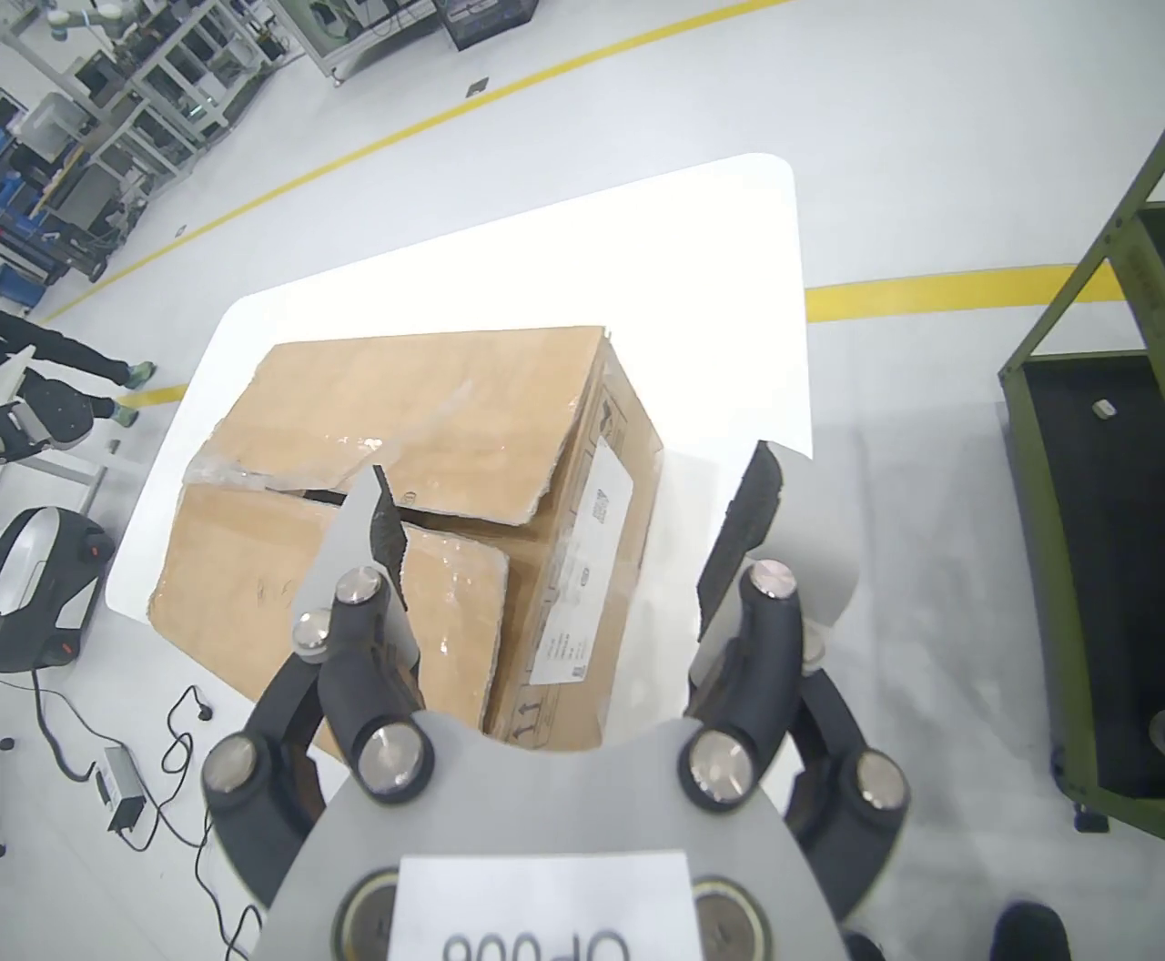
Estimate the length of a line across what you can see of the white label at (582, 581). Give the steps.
True size: about 12.7 cm
Edges: (555, 684), (616, 455)
Size in pixels = sqrt((616 - 555)^2 + (684 - 455)^2) = 237 px
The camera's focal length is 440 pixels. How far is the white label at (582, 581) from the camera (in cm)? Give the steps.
Depth = focal length * true size / size in pixels = 440 * 12.7 / 237 = 23.6 cm
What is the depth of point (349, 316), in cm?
65.1
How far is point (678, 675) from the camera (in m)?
0.307
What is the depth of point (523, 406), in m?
0.224
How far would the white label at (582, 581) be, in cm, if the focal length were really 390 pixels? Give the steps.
Depth = focal length * true size / size in pixels = 390 * 12.7 / 237 = 20.9 cm
